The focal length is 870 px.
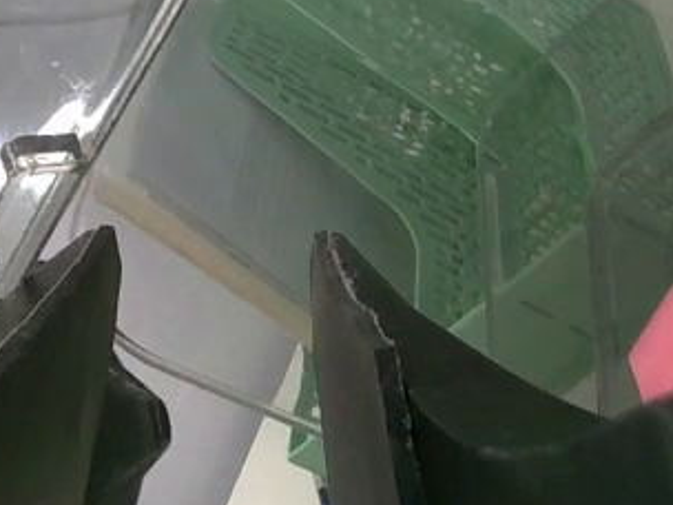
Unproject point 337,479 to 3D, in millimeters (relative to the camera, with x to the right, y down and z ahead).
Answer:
(0, 29, 118)

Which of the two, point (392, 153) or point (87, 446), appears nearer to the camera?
point (87, 446)

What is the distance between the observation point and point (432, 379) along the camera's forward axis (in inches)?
3.44

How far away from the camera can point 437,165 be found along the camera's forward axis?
673 millimetres

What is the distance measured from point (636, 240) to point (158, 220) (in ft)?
0.820

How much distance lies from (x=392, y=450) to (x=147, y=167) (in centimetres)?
44.5

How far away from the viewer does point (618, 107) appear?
1.659ft

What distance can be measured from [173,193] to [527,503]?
0.469 meters

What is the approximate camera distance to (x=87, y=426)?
124mm

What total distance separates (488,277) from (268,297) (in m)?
0.130

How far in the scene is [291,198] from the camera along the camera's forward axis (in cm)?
58.4

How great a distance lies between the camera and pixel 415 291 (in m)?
0.593

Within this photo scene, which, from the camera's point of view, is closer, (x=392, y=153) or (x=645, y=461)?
(x=645, y=461)

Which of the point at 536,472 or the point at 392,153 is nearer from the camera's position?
the point at 536,472

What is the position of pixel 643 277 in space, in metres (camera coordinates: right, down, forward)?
(0.132, 0.010, 0.394)

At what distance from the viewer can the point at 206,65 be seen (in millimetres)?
593

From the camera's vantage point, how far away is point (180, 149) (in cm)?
53.0

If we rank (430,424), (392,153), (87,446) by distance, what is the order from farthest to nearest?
(392,153) → (87,446) → (430,424)

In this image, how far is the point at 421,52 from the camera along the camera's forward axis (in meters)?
0.602

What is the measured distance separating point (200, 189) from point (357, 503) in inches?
17.28

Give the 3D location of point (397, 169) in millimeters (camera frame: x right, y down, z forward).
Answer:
(44, -62, 648)

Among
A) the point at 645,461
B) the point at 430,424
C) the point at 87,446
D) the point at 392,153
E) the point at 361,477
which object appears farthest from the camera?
the point at 392,153

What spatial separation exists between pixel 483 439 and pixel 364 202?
0.570 metres
